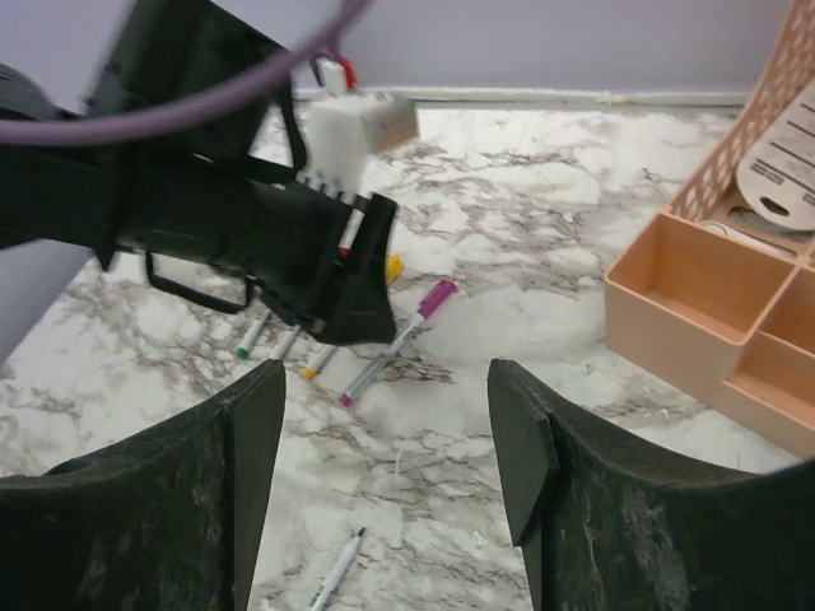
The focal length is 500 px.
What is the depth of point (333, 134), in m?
0.293
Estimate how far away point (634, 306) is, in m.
0.304
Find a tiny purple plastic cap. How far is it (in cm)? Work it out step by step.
Position in the image: (446, 287)
Edge pixels: (419, 314), (452, 281)
Size in the image = sqrt((452 - 419)^2 + (314 - 281)^2) = 47 px
True size ≈ 4.1 cm
Distance from the camera = focal length * true size / size in the image = 500 * 4.1 / 47 = 43.6 cm
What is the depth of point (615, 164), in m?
0.470
